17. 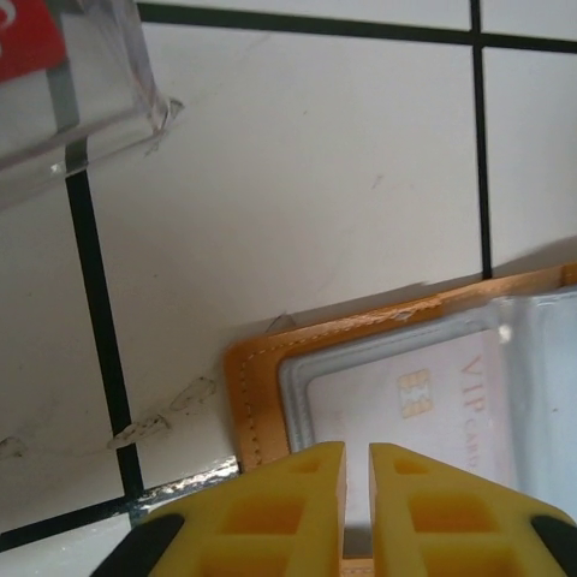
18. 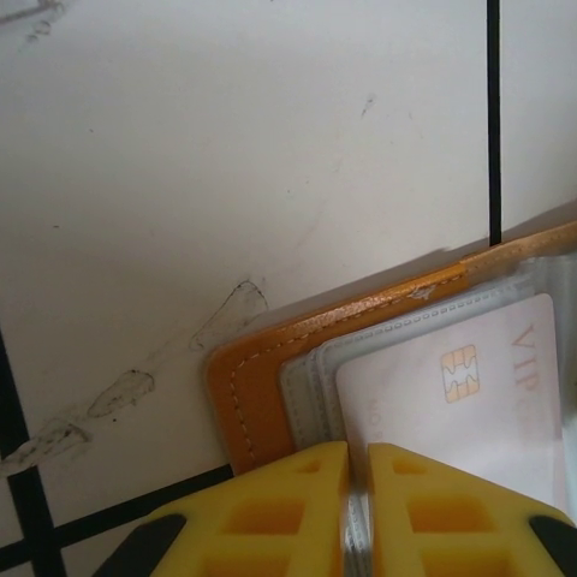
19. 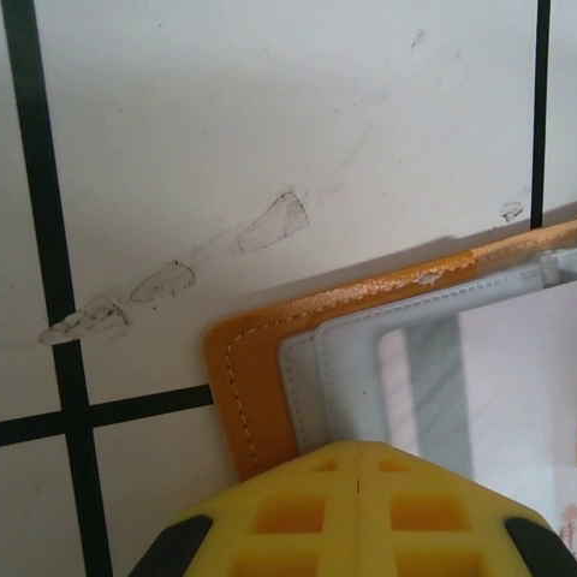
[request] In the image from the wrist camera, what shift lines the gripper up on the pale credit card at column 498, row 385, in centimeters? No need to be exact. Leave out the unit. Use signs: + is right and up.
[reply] (3, 1)
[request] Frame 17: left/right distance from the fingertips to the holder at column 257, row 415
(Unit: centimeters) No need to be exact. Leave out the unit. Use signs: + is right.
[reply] -2
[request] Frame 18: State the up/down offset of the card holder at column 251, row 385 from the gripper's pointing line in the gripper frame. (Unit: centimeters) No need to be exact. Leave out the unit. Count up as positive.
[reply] 2
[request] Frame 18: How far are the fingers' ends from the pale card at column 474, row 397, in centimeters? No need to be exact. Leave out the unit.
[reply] 3
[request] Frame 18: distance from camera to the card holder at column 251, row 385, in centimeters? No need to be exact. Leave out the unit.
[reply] 8
